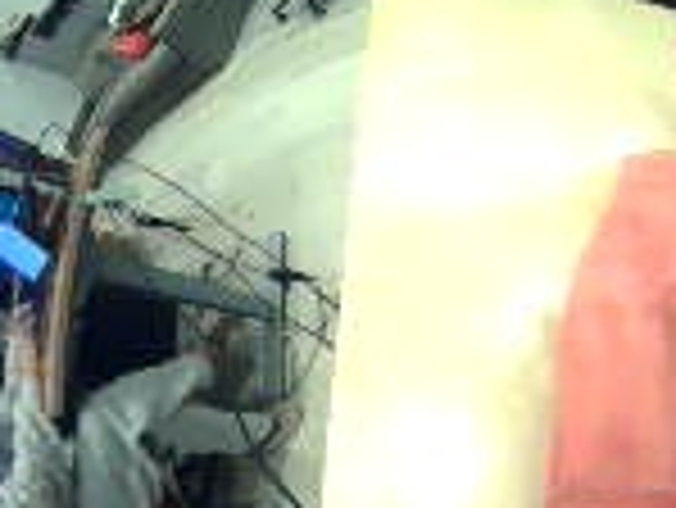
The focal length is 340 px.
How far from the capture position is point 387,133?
1.065 feet

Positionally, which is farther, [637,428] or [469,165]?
[469,165]

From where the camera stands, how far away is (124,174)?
3141mm

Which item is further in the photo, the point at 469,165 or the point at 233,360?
the point at 233,360

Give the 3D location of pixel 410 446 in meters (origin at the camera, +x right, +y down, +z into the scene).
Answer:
(0.052, 0.130, 0.206)

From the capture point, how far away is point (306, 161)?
1.59m

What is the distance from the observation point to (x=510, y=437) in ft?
0.58

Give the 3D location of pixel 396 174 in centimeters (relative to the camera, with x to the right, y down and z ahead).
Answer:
(4.9, -6.9, 30.1)

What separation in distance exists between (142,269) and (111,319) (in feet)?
2.79

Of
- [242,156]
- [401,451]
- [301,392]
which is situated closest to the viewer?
[401,451]

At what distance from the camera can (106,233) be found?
2.21m

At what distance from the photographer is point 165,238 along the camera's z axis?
2.09 m

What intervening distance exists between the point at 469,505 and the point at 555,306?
0.14m

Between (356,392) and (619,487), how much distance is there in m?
0.19

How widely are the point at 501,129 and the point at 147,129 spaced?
3607 millimetres

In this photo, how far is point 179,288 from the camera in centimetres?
97.1

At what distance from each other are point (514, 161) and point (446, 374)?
0.17 m

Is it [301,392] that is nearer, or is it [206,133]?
[301,392]

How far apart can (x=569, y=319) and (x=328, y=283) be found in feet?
3.68

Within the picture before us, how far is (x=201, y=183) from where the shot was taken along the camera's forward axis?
2.08m

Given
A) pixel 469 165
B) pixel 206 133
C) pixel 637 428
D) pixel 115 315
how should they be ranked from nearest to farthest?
pixel 637 428
pixel 469 165
pixel 115 315
pixel 206 133

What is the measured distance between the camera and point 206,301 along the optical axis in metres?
1.03

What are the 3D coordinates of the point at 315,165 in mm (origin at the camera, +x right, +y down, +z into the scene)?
(-96, -388, 1549)
